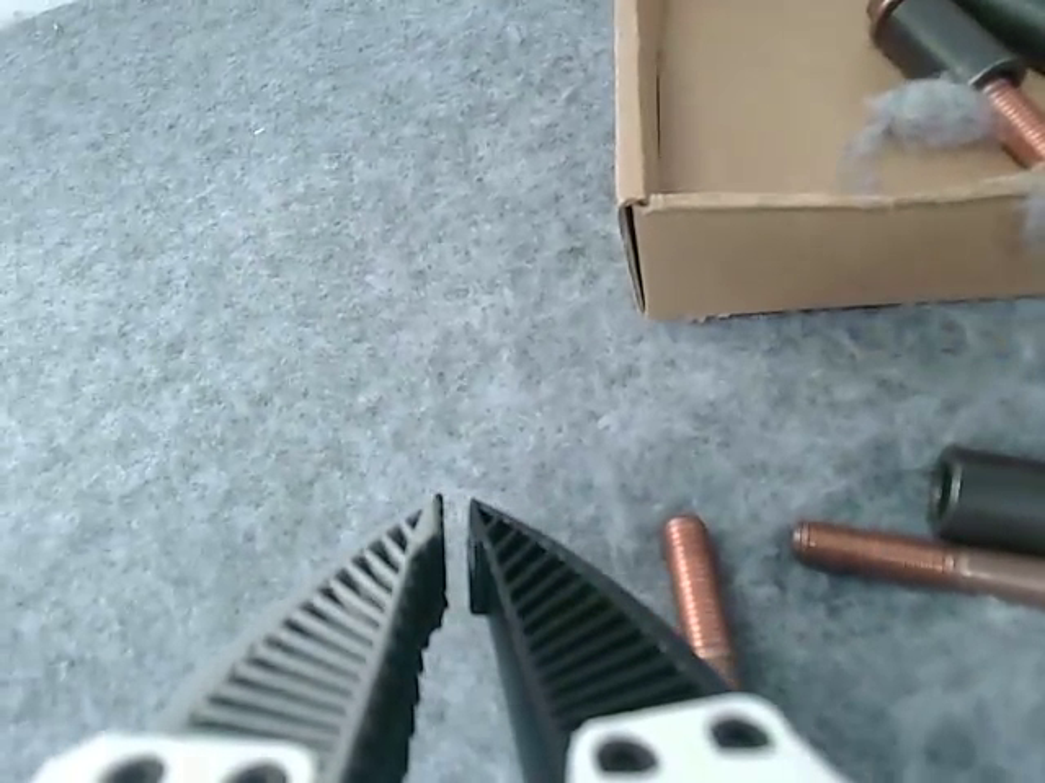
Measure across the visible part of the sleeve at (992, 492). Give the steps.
Real size ≈ 1.8 cm
Opposite edges: (984, 546), (999, 454)
Size in the image = √((999 - 984)² + (546 - 454)²) = 93 px
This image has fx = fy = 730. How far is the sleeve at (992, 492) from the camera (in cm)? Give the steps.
Depth = focal length × real size / size in the image = 730 × 1.8 / 93 = 14.1 cm
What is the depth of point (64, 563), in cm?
20.7
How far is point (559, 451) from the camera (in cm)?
18.3
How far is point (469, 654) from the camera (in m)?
0.17
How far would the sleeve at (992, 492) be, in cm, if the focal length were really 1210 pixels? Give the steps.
Depth = focal length × real size / size in the image = 1210 × 1.8 / 93 = 23.4 cm
